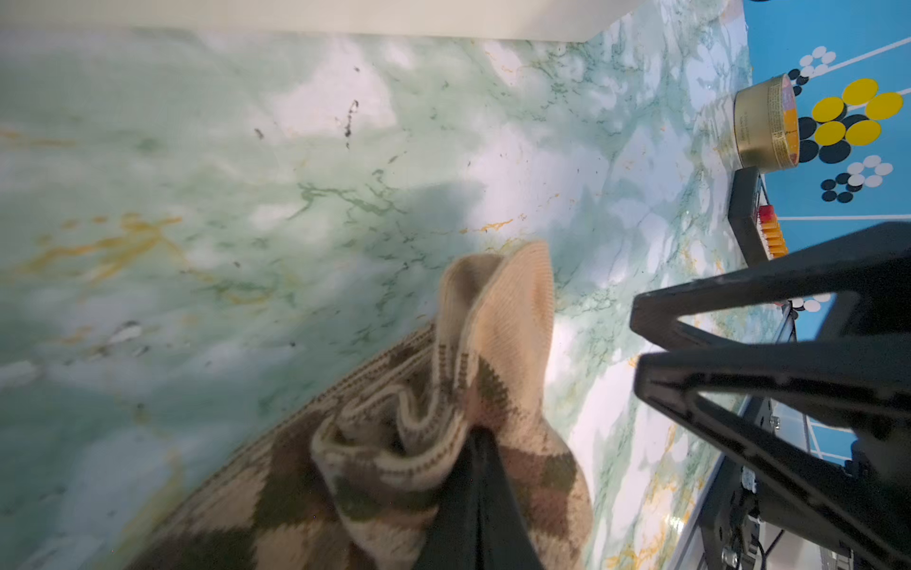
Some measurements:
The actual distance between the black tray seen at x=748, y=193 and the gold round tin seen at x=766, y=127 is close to 7.4 cm.
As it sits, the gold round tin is 3.9 cm tall.
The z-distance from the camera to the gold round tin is 33.8 cm.
